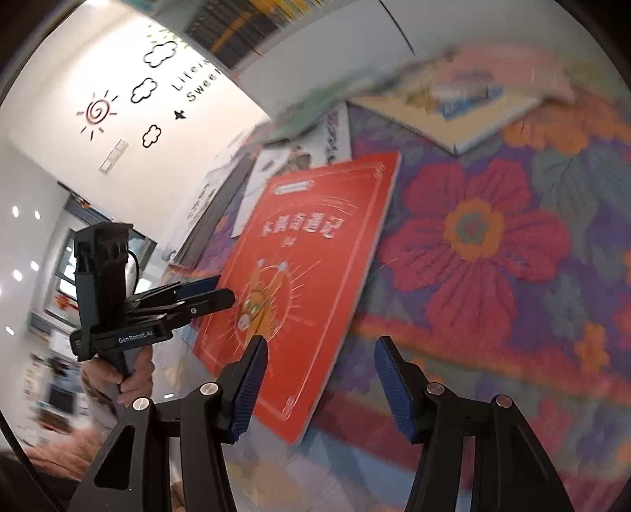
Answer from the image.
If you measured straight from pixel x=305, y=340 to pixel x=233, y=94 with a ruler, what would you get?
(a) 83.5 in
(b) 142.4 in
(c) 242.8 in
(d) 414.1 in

a

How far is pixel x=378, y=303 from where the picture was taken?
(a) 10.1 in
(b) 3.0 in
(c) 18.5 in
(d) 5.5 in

d

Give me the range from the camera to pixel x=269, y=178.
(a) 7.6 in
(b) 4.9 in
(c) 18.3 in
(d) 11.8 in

d

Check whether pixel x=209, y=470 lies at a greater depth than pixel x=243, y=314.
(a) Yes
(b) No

b

